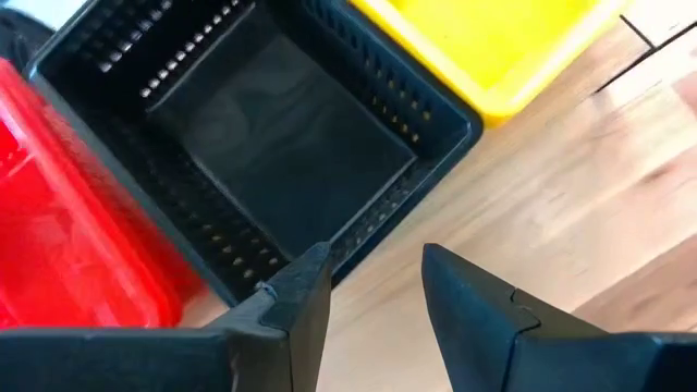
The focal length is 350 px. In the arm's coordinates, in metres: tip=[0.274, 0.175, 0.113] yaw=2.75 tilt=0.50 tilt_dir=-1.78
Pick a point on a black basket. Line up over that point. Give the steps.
Black basket: at (274, 142)
Spot straight below the gripper: (387, 255)
Gap right in the image ≈ -0.072 m
Gap up in the image ≈ 0.074 m
Image right, in the arm's axes = (cos(yaw), sin(yaw)) = (cos(2.75), sin(2.75)) = (-0.924, 0.382)
Image up, in the arm's axes = (-sin(yaw), cos(yaw)) = (-0.382, -0.924)
Move = gap right * image right + gap up * image up = -0.072 * (-0.924, 0.382) + 0.074 * (-0.382, -0.924) = (0.038, -0.096) m
Target = tip + move = (0.274, 0.175) + (0.038, -0.096) = (0.312, 0.079) m
Distance to move = sqrt(0.038^2 + (-0.096)^2) = 0.103 m
Already lined up (within 0.02 m)? 0.103 >= 0.02, so no
